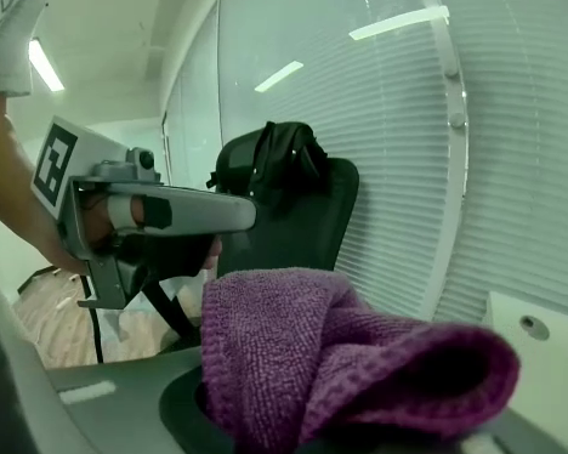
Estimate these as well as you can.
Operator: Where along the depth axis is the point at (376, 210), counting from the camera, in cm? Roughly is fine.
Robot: The depth is 47 centimetres.
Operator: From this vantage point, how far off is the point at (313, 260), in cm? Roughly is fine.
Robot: 50 centimetres or so.
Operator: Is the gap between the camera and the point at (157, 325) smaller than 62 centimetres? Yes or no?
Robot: No.
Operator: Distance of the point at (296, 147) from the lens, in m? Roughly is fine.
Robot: It's 0.42 metres away.
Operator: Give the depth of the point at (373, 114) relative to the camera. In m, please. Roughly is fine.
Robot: The camera is 0.41 metres from the point at (373, 114).
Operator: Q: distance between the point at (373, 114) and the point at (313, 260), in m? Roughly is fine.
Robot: It's about 0.42 metres.
